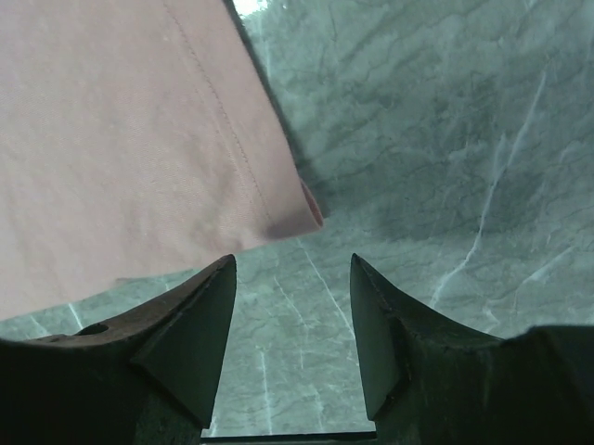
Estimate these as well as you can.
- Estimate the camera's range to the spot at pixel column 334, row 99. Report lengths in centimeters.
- 13.4 cm.
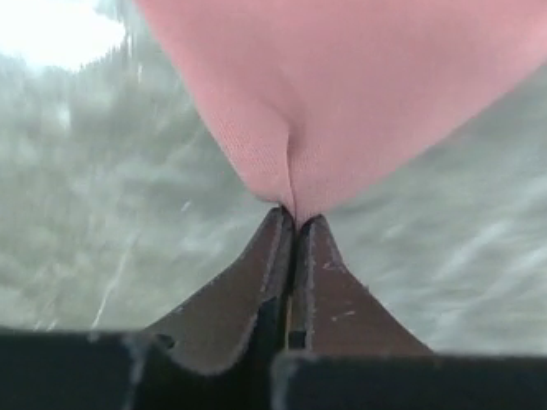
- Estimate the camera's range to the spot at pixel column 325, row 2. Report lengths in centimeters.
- 24.2 cm.
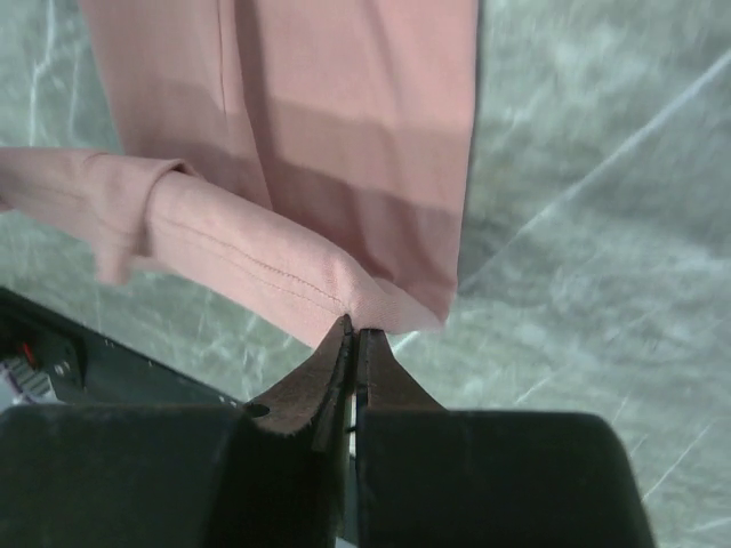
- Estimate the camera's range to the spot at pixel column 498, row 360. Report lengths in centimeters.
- 26.8 cm.
